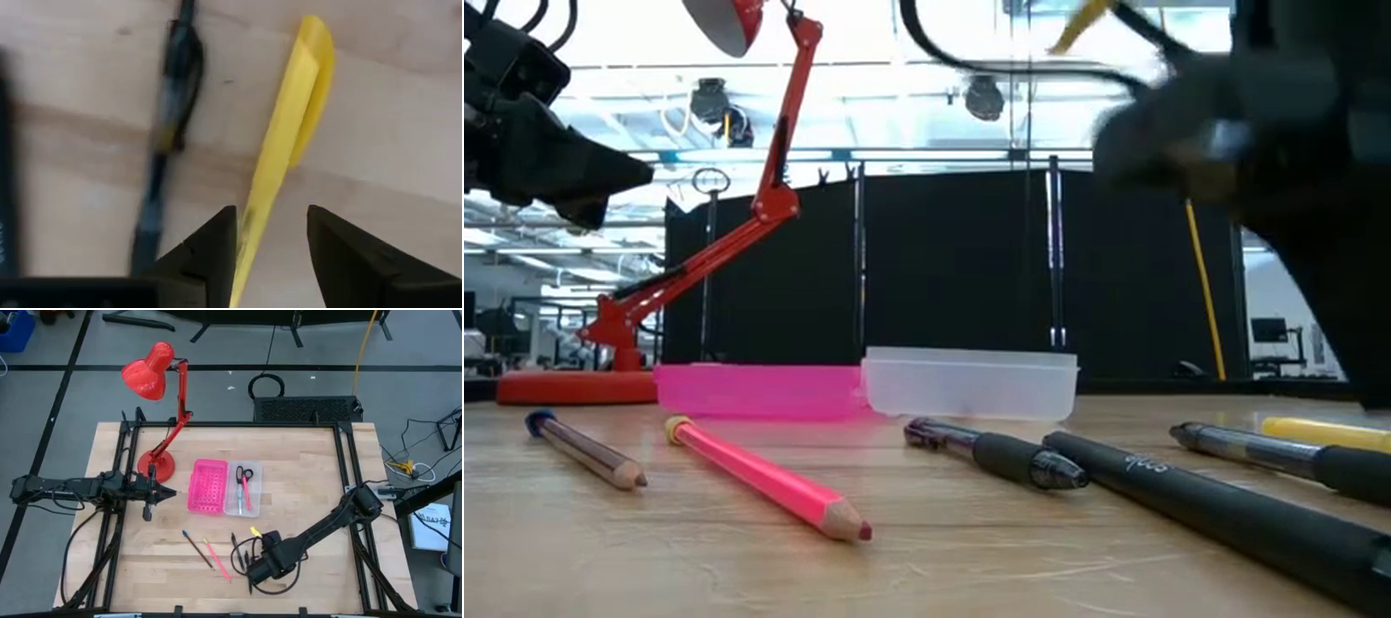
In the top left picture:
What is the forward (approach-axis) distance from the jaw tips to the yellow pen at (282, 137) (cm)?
That'd be 1.2 cm.
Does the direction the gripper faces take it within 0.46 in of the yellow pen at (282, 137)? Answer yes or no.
No
